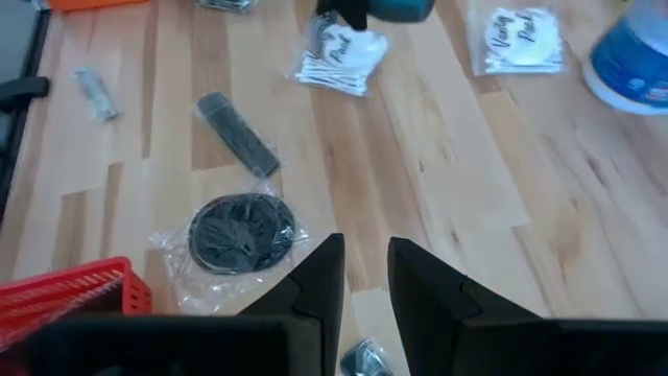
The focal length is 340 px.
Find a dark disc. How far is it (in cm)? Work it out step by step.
Position in the image: (242, 228)
Opposite edges: (189, 233), (293, 233)
Apparent span = 293 − 189 = 104 px
Real span ≈ 9.7 cm
Depth = focal length × real span ÷ apparent span = 340 × 9.7 ÷ 104 = 31.7 cm
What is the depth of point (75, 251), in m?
0.313
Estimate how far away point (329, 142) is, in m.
0.351
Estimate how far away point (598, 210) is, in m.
0.309
